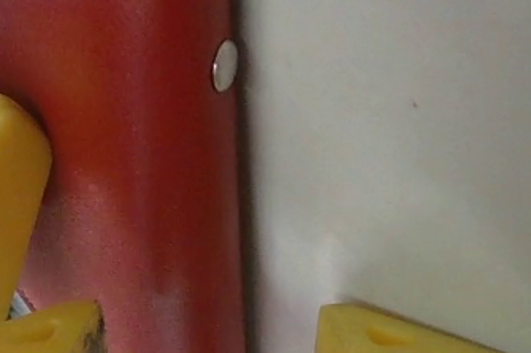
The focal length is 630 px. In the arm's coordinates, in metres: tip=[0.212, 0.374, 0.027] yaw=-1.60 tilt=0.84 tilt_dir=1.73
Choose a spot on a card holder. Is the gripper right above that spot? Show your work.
Card holder: pixel (145, 204)
Where the gripper would land: (279, 277)
Gap right in the picture ≈ -0.012 m
Gap up in the picture ≈ 0.017 m
Picture right, in the arm's axes = (cos(yaw), sin(yaw)) = (cos(-1.60), sin(-1.60)) = (-0.029, -1.000)
Picture up, in the arm's axes = (-sin(yaw), cos(yaw)) = (1.000, -0.029)
Move = gap right × picture right + gap up × picture up = -0.012 × (-0.029, -1.000) + 0.017 × (1.000, -0.029) = (0.017, 0.012) m
New position = tip + move = (0.212, 0.374) + (0.017, 0.012) = (0.229, 0.386) m
Length of the move = √(0.017² + 0.012²) = 0.021 m
Lined up (within 0.02 m)? 0.021 ≥ 0.02, so no
